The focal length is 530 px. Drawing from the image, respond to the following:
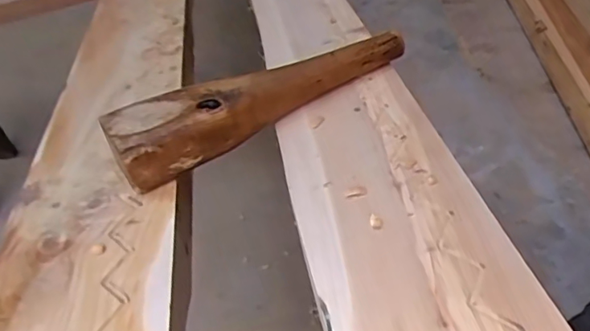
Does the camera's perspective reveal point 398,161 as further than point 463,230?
Yes

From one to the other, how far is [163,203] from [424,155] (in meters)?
0.202

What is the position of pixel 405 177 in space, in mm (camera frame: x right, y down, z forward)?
(82, 9, 395)

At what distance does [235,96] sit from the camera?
0.426 meters

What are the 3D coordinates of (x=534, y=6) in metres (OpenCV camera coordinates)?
(0.788, -0.524, 1.746)

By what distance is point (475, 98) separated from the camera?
149.6cm

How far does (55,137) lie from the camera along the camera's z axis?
470mm

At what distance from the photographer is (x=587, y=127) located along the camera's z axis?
1292 millimetres

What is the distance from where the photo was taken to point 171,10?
2.165 ft

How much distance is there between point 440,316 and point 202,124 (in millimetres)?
220

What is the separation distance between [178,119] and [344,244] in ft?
0.527

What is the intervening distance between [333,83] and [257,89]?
7.6cm

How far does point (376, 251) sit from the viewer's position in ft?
1.139

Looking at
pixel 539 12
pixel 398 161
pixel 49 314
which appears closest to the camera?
pixel 49 314

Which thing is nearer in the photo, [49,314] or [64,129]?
[49,314]

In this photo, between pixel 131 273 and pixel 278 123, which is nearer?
pixel 131 273

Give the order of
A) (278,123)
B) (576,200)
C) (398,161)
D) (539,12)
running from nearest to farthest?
(398,161) < (278,123) < (576,200) < (539,12)

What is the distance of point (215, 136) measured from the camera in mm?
418

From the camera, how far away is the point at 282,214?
3.771 ft

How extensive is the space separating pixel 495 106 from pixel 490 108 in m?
0.016

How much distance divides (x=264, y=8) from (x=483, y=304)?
1.374ft

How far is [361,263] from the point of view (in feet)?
1.120

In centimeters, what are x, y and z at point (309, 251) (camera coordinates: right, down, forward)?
(0.9, 5.7, 35.1)
